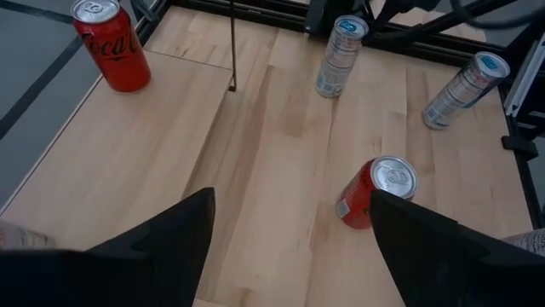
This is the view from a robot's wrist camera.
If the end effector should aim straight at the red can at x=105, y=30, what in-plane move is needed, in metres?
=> 0.218 meters left, 0.086 meters up.
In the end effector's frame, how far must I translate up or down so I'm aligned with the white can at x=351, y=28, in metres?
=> 0.095 meters up.
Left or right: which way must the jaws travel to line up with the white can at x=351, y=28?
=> Right.
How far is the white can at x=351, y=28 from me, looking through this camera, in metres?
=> 0.414 meters.
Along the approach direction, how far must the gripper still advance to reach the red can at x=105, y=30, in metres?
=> 0.269 meters.
